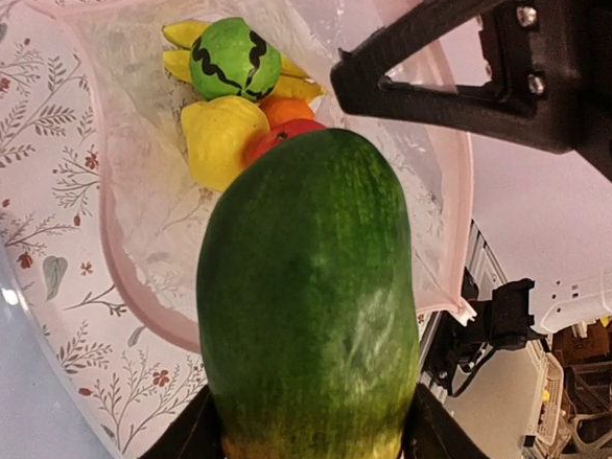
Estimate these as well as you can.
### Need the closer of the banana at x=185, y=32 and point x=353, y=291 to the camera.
Point x=353, y=291 is nearer.

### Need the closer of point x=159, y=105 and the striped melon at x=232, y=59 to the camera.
The striped melon at x=232, y=59 is nearer.

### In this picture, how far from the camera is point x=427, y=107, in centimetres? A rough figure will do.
10 centimetres or so.

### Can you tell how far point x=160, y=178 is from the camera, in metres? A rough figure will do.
Approximately 0.29 metres.

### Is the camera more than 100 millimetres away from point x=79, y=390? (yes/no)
Yes

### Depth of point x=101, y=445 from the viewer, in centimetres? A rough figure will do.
Roughly 20 centimetres from the viewpoint.

